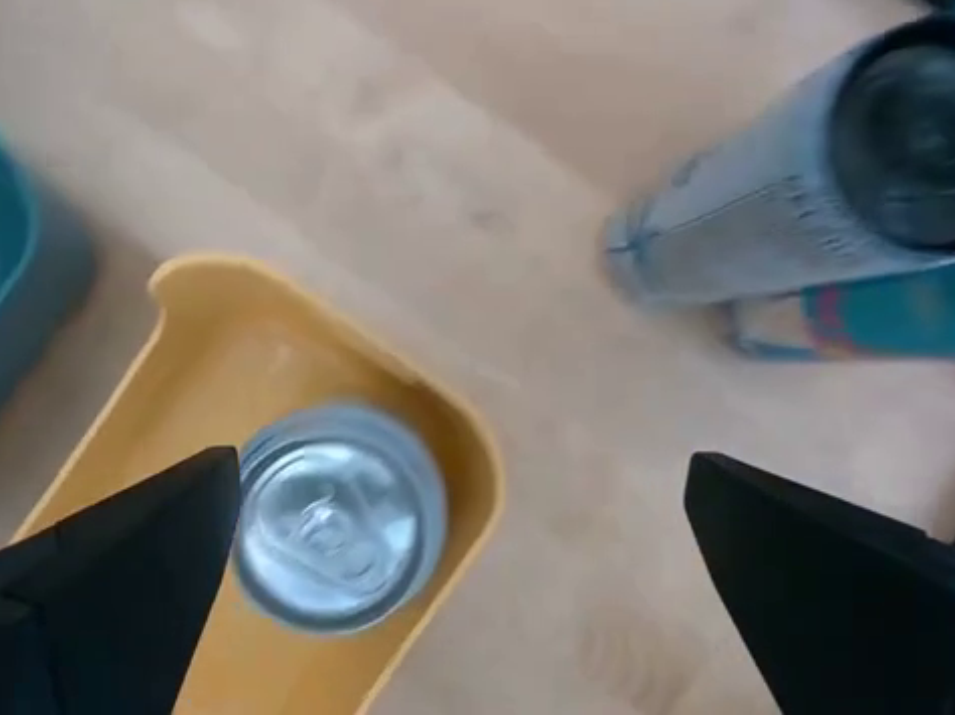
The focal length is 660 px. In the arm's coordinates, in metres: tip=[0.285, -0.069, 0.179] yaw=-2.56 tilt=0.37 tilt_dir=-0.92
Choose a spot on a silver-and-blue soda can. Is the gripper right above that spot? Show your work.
Silver-and-blue soda can: at (877, 180)
Going straight down, the gripper lands at: (441, 411)
Error right in the picture ≈ 0.100 m
Error up in the picture ≈ 0.061 m
Picture right, in the arm's axes = (cos(yaw), sin(yaw)) = (cos(-2.56), sin(-2.56)) = (-0.836, -0.549)
Picture up, in the arm's axes = (-sin(yaw), cos(yaw)) = (0.549, -0.836)
Move = error right × picture right + error up × picture up = 0.100 × (-0.836, -0.549) + 0.061 × (0.549, -0.836) = (-0.050, -0.106) m
Goal = tip + move = (0.285, -0.069) + (-0.050, -0.106) = (0.235, -0.175) m
Distance to move = √((-0.050)² + (-0.106)²) = 0.117 m
Lined up (within 0.02 m)? 0.117 ≥ 0.02, so no
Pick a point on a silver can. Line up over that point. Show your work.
Silver can: at (341, 532)
Going straight down, the gripper lands at: (441, 411)
Error right in the picture ≈ -0.028 m
Error up in the picture ≈ -0.027 m
Picture right, in the arm's axes = (cos(yaw), sin(yaw)) = (cos(-2.56), sin(-2.56)) = (-0.836, -0.549)
Picture up, in the arm's axes = (-sin(yaw), cos(yaw)) = (0.549, -0.836)
Move = error right × picture right + error up × picture up = -0.028 × (-0.836, -0.549) + (-0.027) × (0.549, -0.836) = (0.009, 0.038) m
Goal = tip + move = (0.285, -0.069) + (0.009, 0.038) = (0.294, -0.031) m
Distance to move = √(0.009² + 0.038²) = 0.039 m
Already lined up (within 0.02 m)? 0.039 ≥ 0.02, so no
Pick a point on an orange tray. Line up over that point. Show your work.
Orange tray: at (250, 355)
Going straight down, the gripper lands at: (441, 411)
Error right in the picture ≈ -0.083 m
Error up in the picture ≈ 0.021 m
Picture right, in the arm's axes = (cos(yaw), sin(yaw)) = (cos(-2.56), sin(-2.56)) = (-0.836, -0.549)
Picture up, in the arm's axes = (-sin(yaw), cos(yaw)) = (0.549, -0.836)
Move = error right × picture right + error up × picture up = -0.083 × (-0.836, -0.549) + 0.021 × (0.549, -0.836) = (0.081, 0.028) m
Goal = tip + move = (0.285, -0.069) + (0.081, 0.028) = (0.366, -0.041) m
Distance to move = √(0.081² + 0.028²) = 0.086 m
Already lined up (within 0.02 m)? 0.086 ≥ 0.02, so no
